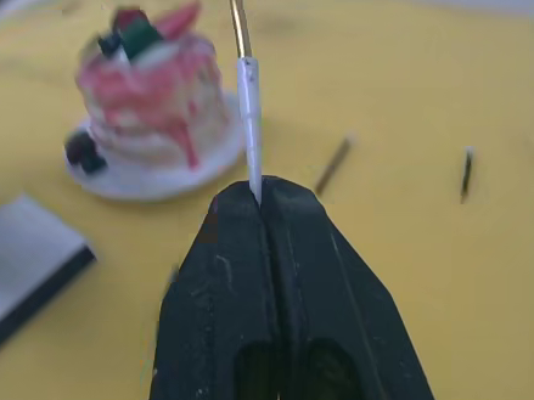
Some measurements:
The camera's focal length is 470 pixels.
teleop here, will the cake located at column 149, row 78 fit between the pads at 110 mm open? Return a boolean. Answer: true
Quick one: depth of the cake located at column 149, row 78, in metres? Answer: about 0.248 m
